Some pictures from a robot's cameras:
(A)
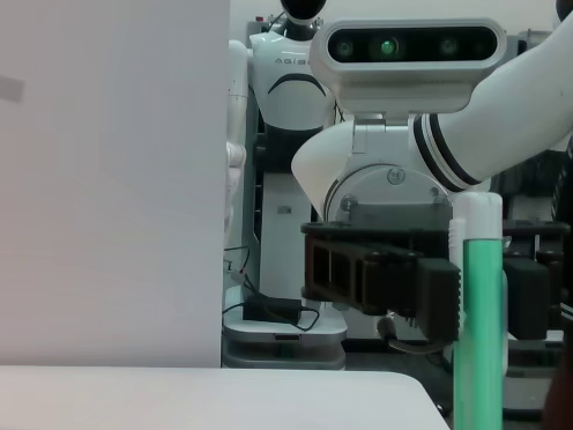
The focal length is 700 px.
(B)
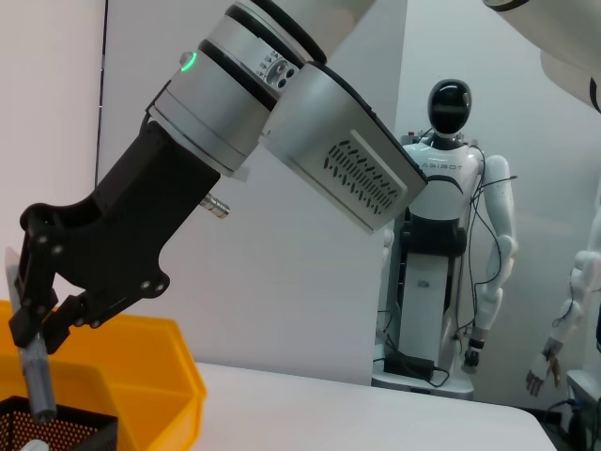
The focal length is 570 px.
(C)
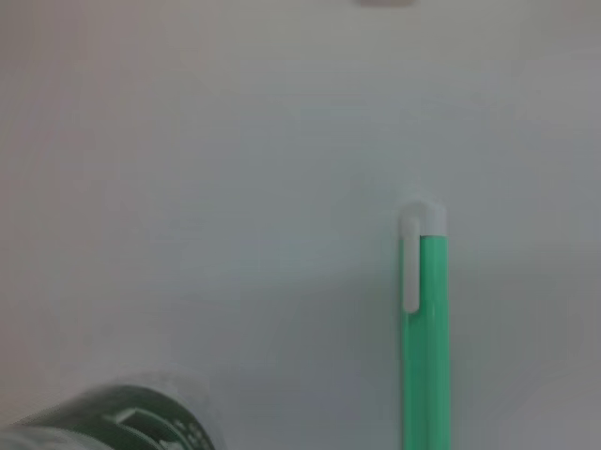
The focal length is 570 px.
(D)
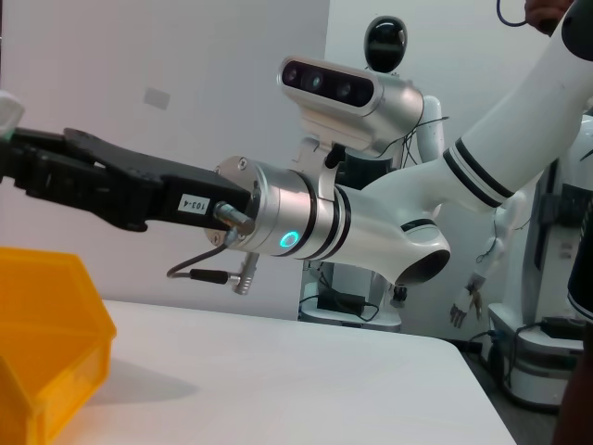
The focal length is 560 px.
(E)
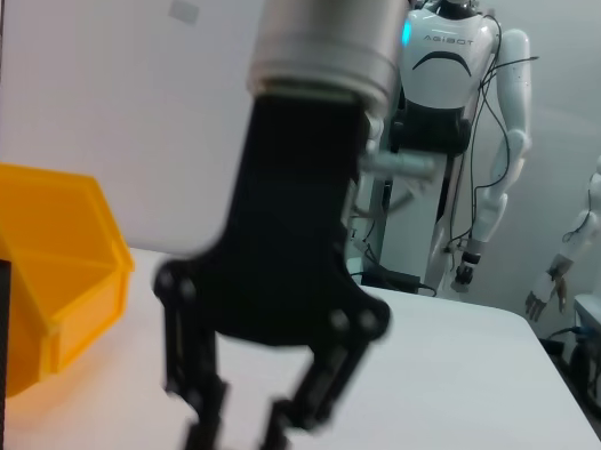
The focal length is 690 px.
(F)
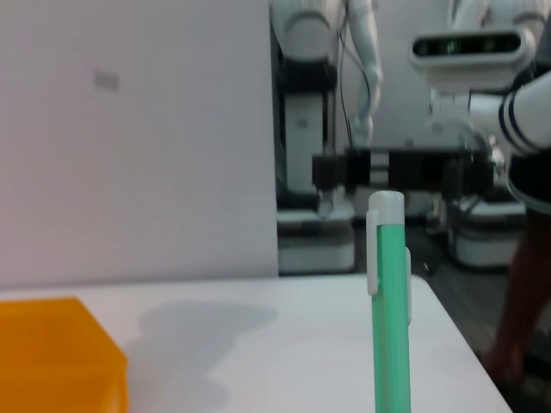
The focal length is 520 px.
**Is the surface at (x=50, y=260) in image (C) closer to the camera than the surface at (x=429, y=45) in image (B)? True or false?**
True

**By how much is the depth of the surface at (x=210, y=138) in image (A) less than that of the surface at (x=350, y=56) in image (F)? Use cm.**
155.2 cm

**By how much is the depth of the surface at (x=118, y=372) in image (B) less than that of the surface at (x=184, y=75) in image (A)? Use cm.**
16.3 cm

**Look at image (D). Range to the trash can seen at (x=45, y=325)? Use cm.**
45.1 cm

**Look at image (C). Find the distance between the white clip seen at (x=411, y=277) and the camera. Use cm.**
19.2 cm

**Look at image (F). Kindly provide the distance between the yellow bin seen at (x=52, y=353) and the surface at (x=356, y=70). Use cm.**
201.8 cm

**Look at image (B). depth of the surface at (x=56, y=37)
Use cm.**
68.0 cm

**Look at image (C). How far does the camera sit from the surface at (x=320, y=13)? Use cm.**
20.8 cm

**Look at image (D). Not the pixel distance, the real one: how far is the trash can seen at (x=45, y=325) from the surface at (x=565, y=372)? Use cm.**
229.7 cm

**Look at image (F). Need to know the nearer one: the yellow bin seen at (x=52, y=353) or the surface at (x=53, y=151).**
The yellow bin seen at (x=52, y=353)

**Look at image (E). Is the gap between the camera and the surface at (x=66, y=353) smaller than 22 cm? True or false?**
False

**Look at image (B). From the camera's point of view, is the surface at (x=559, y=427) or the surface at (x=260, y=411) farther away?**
The surface at (x=559, y=427)

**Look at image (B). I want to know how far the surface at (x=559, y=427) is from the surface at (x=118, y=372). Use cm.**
273.9 cm

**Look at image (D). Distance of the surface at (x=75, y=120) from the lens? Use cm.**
70.7 cm

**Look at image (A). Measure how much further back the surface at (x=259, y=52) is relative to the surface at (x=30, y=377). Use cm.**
152.8 cm

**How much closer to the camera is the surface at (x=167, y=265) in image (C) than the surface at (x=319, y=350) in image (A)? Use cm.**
215.3 cm

